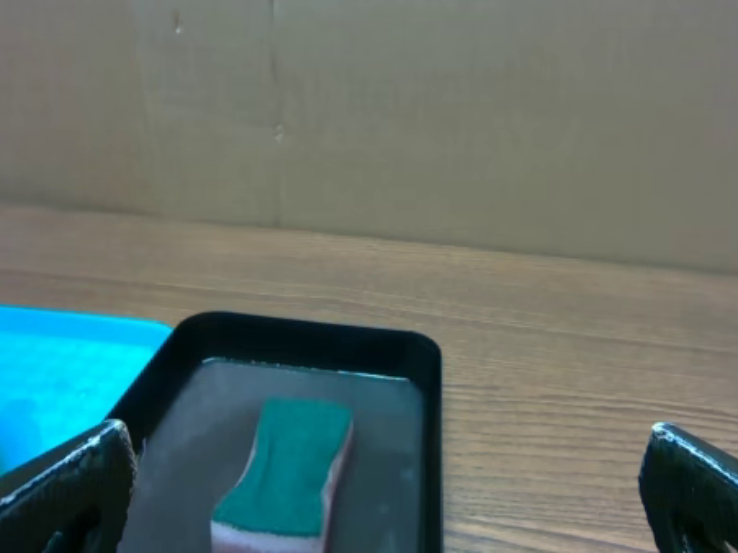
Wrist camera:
Left or right of the claw is the turquoise tray seen at (x=38, y=365)? -> Left.
Left or right of the claw is the black tray seen at (x=252, y=355)? -> Left.
Left or right of the claw is the sponge seen at (x=270, y=517)? -> Left.
How far does the hand have to reach forward to get level with the sponge seen at (x=270, y=517)? In mm, please. No need to be exact. -> 105 mm.
Determine if the end effector, advanced 100 mm along its pointing direction, would still be short of the turquoise tray seen at (x=38, y=365). (yes/no) -> Yes.
In the gripper's camera frame: up or down to point at the sponge seen at (x=270, y=517)? -> Down.
